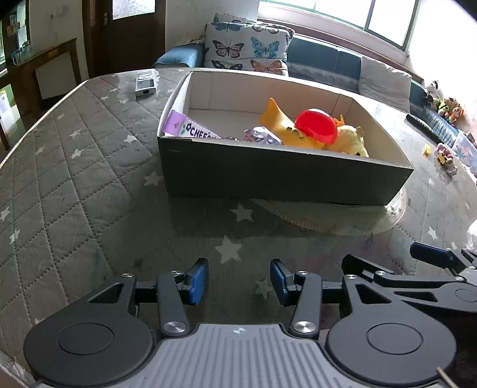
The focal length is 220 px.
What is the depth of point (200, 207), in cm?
21.4
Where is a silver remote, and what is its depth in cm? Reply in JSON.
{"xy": [145, 84], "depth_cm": 37.7}
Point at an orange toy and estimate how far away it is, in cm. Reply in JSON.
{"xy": [276, 119], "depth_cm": 25.1}
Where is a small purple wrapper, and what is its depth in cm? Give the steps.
Pixel: (262, 136)
Edge pixels: (244, 134), (275, 136)
Apparent size = √((275 - 244)² + (136 - 134)²) = 31 px
Actual size ≈ 3.3 cm
Depth = focal length × actual size / apparent size = 220 × 3.3 / 31 = 23.4 cm
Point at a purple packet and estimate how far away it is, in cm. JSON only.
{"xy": [191, 128], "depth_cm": 17.9}
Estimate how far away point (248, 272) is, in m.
0.179
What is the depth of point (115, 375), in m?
0.037
